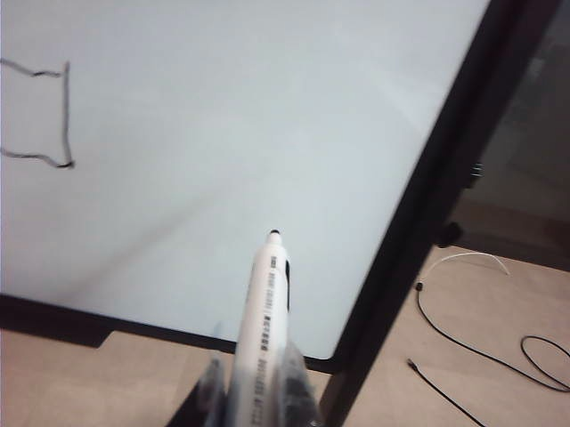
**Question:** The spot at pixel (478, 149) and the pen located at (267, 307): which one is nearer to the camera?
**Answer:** pen located at (267, 307)

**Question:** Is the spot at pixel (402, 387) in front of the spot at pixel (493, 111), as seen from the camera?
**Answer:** No.

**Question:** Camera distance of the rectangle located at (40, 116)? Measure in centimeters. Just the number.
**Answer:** 29.7

